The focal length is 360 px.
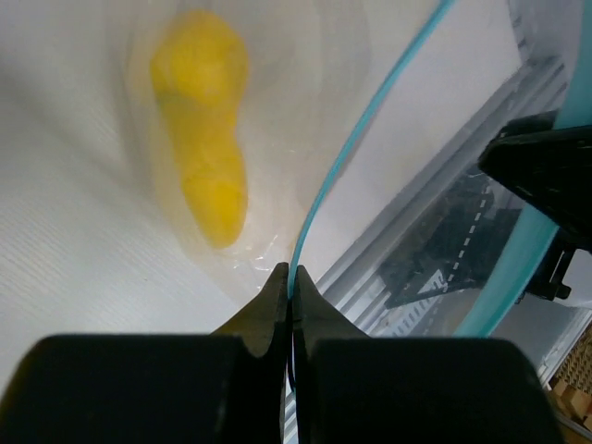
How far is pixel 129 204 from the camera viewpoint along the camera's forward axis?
27.3 centimetres

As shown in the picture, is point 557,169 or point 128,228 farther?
point 128,228

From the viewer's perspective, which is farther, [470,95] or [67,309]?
[470,95]

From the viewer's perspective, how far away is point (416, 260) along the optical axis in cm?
44.6

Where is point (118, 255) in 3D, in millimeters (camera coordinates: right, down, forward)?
(-138, 24, 277)

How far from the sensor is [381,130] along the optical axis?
376 millimetres

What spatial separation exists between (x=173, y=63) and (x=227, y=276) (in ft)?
0.588

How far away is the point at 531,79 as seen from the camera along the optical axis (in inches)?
19.06

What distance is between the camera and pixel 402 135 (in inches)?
15.44

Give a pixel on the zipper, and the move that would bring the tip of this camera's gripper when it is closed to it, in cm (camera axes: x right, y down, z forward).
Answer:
(355, 138), offset (6.0, -10.7, 21.3)

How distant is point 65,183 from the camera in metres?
0.249

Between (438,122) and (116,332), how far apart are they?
0.393 m

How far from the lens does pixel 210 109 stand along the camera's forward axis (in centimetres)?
28.2

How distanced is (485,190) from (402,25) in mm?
243

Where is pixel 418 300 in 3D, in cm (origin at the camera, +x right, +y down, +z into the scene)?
(15.8, 9.7, 46.8)

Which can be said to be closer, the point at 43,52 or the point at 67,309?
the point at 43,52

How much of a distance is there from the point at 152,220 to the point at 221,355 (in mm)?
274

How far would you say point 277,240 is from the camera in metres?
0.345
